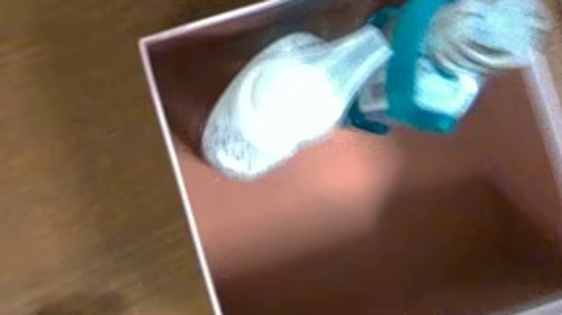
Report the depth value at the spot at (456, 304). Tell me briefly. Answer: 0.397 metres.
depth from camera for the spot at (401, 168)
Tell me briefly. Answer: 0.428 metres from the camera.
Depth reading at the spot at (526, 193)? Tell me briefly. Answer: The spot at (526, 193) sits about 0.402 metres away.
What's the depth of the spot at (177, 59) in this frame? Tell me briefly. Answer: 0.402 metres or so.
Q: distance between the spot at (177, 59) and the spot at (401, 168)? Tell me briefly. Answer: It's about 0.161 metres.
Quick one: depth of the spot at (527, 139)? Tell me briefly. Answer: Estimated at 0.378 metres.
